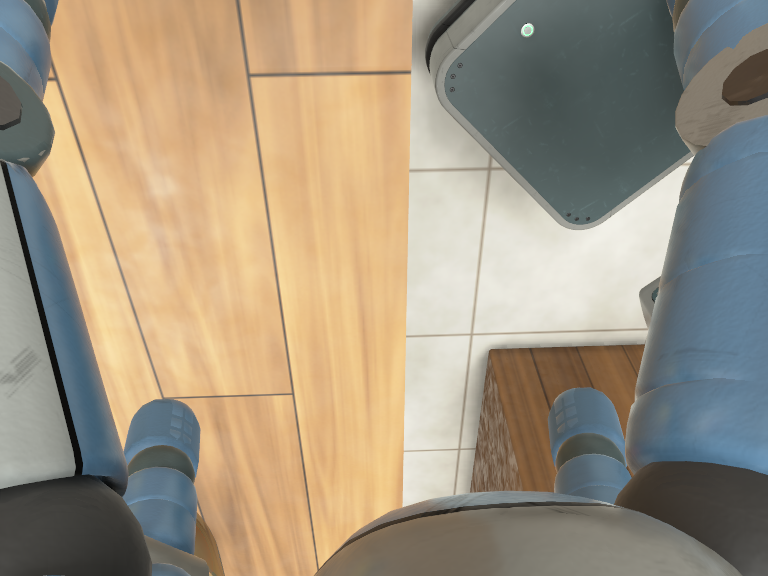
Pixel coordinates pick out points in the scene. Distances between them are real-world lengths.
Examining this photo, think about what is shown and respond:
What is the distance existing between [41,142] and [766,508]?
0.084m

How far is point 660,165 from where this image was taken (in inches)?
43.52

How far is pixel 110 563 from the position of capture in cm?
5.0

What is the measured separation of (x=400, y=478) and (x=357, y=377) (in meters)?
0.161

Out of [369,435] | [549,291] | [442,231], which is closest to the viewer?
[369,435]

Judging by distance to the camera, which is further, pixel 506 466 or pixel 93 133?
pixel 506 466

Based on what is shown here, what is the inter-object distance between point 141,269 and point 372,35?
25.2 cm

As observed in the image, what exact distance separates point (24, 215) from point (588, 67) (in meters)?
1.059

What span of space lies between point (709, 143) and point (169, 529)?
137 millimetres

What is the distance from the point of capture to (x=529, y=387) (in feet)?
5.211

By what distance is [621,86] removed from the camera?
101.4cm

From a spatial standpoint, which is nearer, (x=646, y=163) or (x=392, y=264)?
(x=392, y=264)

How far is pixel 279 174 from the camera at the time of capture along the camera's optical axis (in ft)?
1.416

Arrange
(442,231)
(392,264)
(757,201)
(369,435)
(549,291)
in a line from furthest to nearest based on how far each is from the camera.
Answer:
(549,291)
(442,231)
(369,435)
(392,264)
(757,201)

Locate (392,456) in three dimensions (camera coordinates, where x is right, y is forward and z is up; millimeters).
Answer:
(9, 631, -174)

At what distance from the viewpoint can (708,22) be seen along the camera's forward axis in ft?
0.284

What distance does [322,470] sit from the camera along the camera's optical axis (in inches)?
25.21

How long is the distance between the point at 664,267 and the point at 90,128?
16.49 inches

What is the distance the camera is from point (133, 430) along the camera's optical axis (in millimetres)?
180

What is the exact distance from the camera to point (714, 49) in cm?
8.2

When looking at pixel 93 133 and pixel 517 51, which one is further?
pixel 517 51

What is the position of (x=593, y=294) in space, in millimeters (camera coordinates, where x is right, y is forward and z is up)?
(553, 1607, -17)

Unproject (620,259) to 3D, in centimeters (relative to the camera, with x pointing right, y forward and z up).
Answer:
(59.8, 154.1, 7.2)
